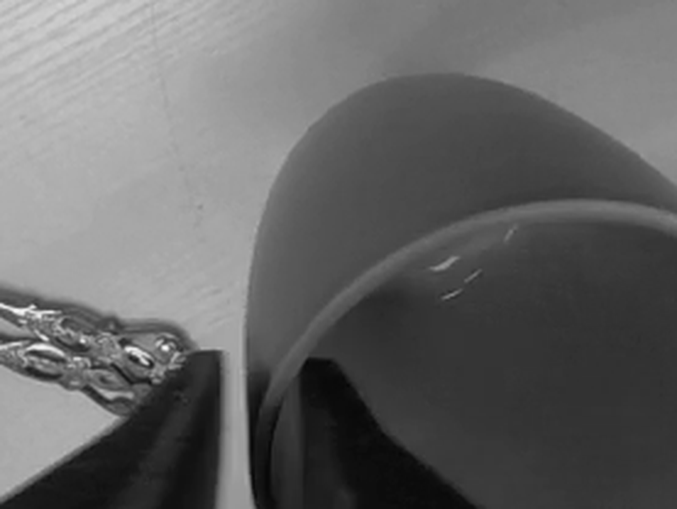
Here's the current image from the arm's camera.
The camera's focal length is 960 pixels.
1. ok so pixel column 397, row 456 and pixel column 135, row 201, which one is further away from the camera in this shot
pixel column 135, row 201
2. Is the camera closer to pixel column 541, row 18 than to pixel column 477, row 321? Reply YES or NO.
NO
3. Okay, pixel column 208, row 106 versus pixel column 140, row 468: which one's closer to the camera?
pixel column 140, row 468
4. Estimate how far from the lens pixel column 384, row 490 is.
approximately 0.090 m
